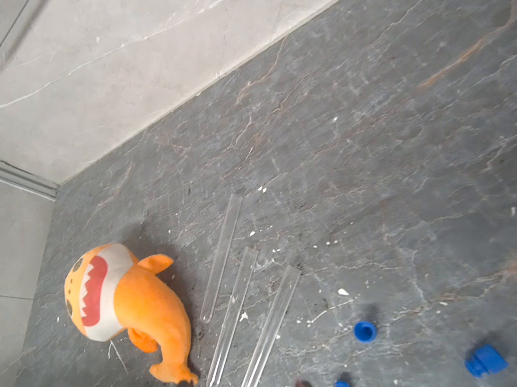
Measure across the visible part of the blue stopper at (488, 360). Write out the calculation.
Real size ≈ 2.1 cm
Opposite edges: (472, 374), (498, 353)
Size in the image = √((498 - 472)² + (374 - 353)²) = 33 px
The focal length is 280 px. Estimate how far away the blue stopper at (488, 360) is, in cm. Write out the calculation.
Depth = focal length × real size / size in the image = 280 × 2.1 / 33 = 17.8 cm
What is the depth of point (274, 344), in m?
0.283
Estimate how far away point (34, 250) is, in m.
0.733
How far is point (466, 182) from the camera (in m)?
0.223
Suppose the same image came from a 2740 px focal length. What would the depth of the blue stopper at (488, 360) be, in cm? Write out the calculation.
Depth = focal length × real size / size in the image = 2740 × 2.1 / 33 = 174.4 cm
